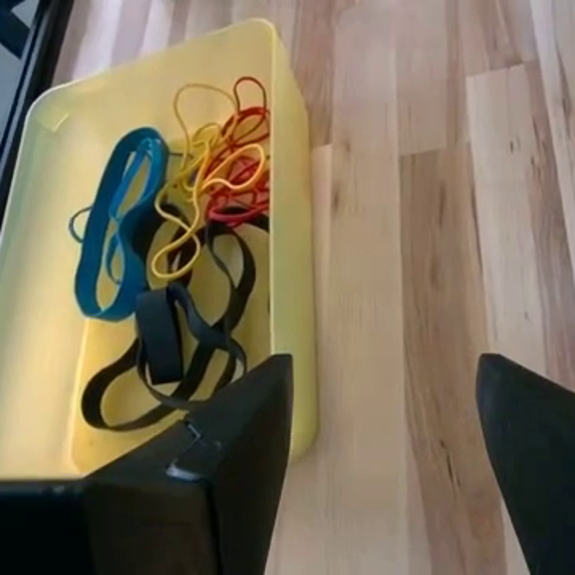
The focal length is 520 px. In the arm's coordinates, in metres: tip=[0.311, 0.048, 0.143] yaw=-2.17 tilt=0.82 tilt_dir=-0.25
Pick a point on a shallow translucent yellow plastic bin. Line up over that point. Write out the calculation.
Shallow translucent yellow plastic bin: at (27, 438)
Where the gripper would land: (485, 455)
Offset right in the picture ≈ -0.258 m
Offset up in the picture ≈ 0.015 m
Picture right, in the arm's axes = (cos(yaw), sin(yaw)) = (cos(-2.17), sin(-2.17)) = (-0.564, -0.826)
Picture up, in the arm's axes = (-sin(yaw), cos(yaw)) = (0.826, -0.564)
Move = offset right · picture right + offset up · picture up = -0.258 · (-0.564, -0.826) + 0.015 · (0.826, -0.564) = (0.158, 0.205) m
Target = tip + move = (0.311, 0.048) + (0.158, 0.205) = (0.469, 0.253) m
Length of the move = √(0.158² + 0.205²) = 0.259 m
Already lined up (within 0.02 m)? 0.259 ≥ 0.02, so no
